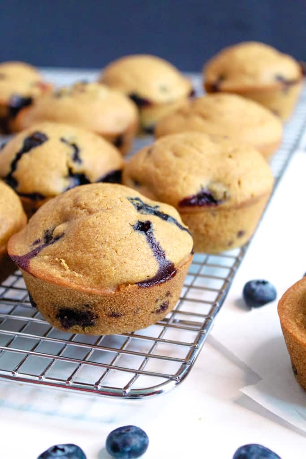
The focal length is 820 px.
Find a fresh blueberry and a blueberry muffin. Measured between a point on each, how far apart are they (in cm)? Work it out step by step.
Fresh blueberry: at (259, 292), depth ~ 34.9 cm
Blueberry muffin: at (103, 259), depth ~ 30.9 cm
Gap in the image plane ~ 6.6 cm
Depth gap = 34.9 - 30.9 = 4.0 cm
Total distance = sqrt(gap in the image plane**2 + depth gap**2) = sqrt(6.6**2 + 4.0**2) = 7.7 cm
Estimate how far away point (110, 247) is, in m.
0.31
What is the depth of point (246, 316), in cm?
34.4
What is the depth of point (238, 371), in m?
0.31
